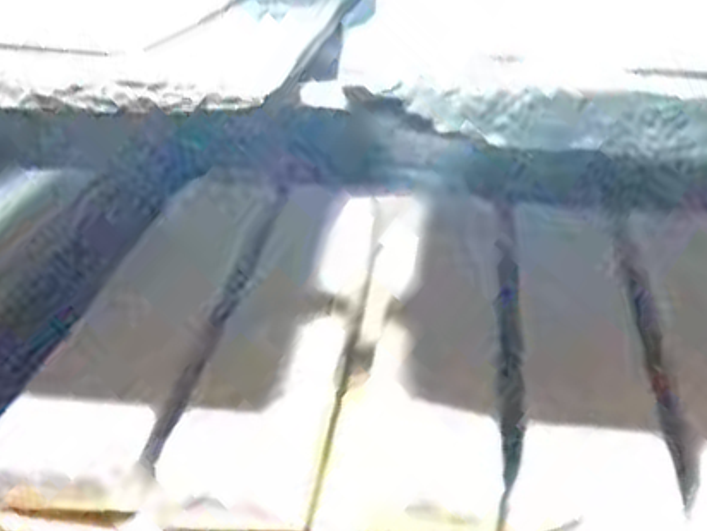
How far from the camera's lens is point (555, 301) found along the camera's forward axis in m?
0.80

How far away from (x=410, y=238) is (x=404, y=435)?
282mm

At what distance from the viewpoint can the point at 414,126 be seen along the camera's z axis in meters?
0.82

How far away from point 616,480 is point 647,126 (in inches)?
6.65

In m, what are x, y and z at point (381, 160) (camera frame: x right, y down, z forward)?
(0.019, -0.071, 0.823)

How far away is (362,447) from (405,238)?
27.3 cm

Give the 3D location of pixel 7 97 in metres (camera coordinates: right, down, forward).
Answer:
(-0.134, -0.065, 0.466)

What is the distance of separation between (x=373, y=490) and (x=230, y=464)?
2.56 inches

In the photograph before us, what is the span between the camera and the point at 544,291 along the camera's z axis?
793 mm

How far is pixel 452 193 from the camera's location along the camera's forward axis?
0.83 m

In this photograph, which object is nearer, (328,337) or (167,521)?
(167,521)

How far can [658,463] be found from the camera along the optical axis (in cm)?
54.4

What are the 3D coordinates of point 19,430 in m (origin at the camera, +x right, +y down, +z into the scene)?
(-0.150, 0.074, 0.534)

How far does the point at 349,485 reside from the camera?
546mm

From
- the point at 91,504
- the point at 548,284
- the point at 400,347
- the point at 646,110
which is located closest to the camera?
the point at 646,110

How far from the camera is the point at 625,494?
0.53 meters

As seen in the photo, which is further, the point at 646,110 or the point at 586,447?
the point at 586,447

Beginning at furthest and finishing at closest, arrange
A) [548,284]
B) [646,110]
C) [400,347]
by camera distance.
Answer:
[548,284], [400,347], [646,110]

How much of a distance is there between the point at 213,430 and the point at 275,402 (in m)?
0.04

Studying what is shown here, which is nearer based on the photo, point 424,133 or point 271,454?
point 271,454

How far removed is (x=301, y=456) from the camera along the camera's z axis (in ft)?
1.83

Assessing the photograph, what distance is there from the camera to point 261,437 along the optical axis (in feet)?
1.82

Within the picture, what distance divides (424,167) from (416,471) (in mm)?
343
